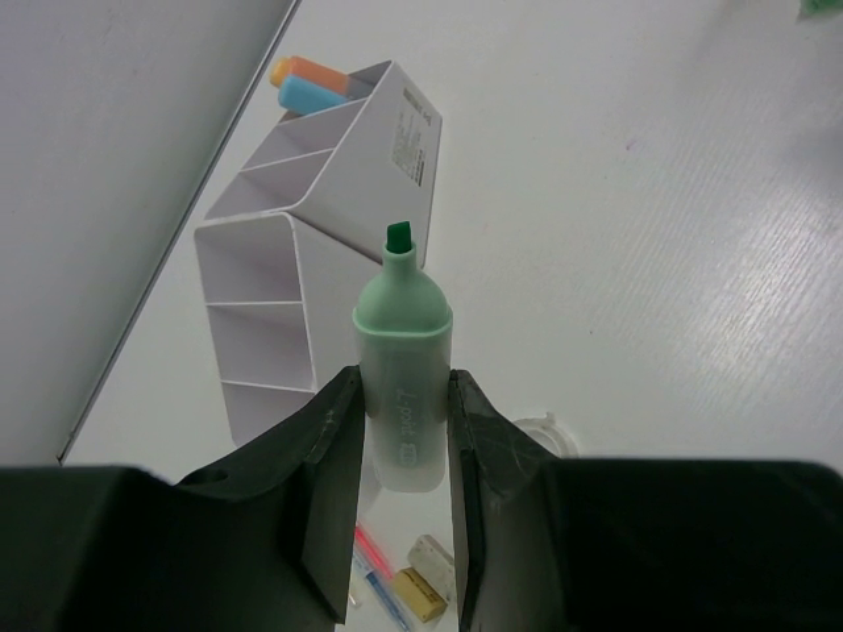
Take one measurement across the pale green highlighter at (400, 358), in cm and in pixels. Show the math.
True size ≈ 2.3 cm
Edges: (360, 364), (449, 352)
Apparent size = √((449 − 360)² + (364 − 352)²) = 90 px
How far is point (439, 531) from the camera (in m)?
0.34
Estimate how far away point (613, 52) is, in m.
0.35
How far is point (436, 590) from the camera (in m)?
0.32
